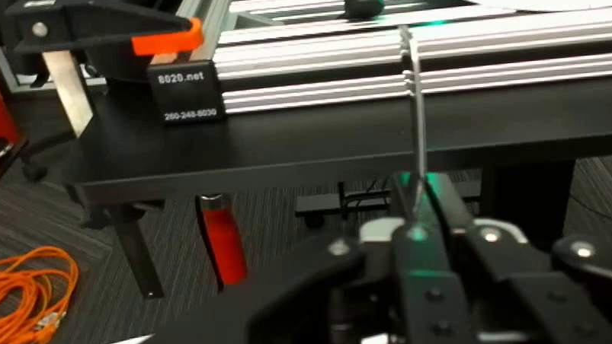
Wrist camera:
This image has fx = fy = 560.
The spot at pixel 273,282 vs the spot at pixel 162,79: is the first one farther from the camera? no
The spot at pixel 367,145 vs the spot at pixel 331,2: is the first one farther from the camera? no
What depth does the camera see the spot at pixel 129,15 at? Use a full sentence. Along the camera's viewing axis, the spot at pixel 129,15 is 32.0 centimeters out.
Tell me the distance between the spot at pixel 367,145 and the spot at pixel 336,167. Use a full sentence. The real-world distance between the spot at pixel 367,145 and the spot at pixel 336,167 is approximately 2.1 centimeters.
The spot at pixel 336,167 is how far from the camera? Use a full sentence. The image puts the spot at pixel 336,167 at a depth of 28.8 centimeters.
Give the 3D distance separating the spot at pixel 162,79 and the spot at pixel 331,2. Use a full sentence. A string stretched from the spot at pixel 162,79 to the spot at pixel 331,2 would measure 12.5 centimeters.
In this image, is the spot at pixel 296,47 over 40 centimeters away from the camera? no
